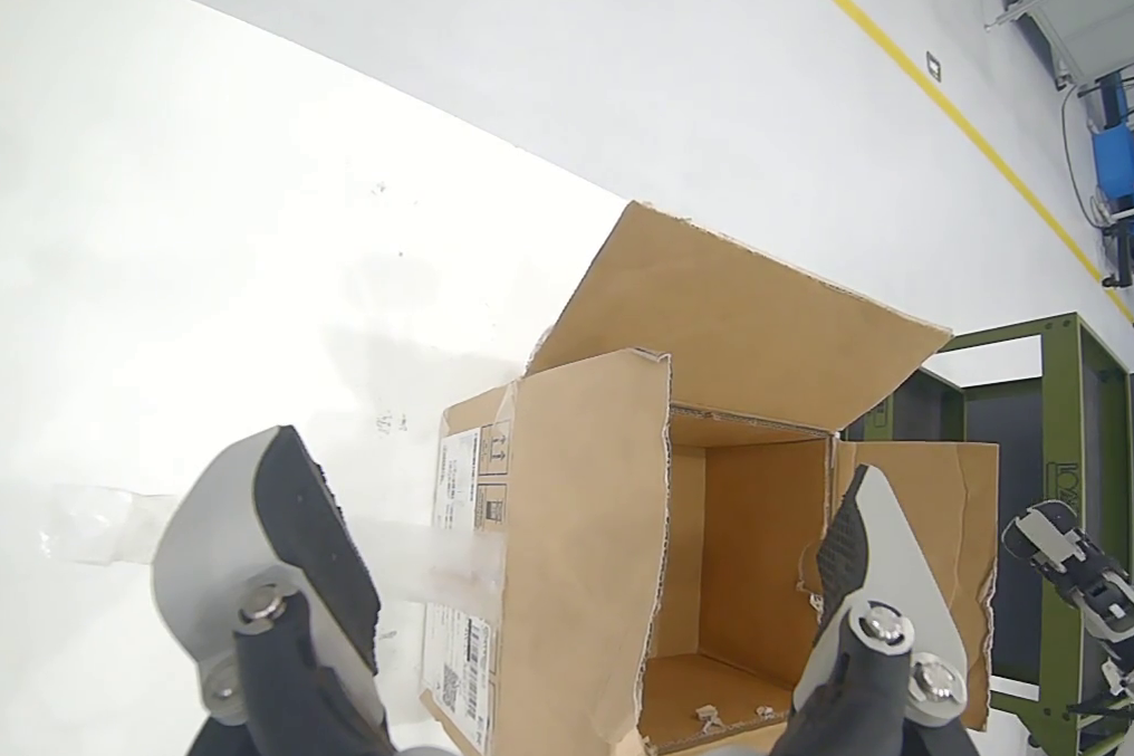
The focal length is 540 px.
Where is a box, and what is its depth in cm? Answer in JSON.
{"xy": [655, 475], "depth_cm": 21.5}
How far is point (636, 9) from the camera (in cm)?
141.3
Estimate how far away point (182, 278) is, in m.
0.356
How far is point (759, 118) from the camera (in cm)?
166.5
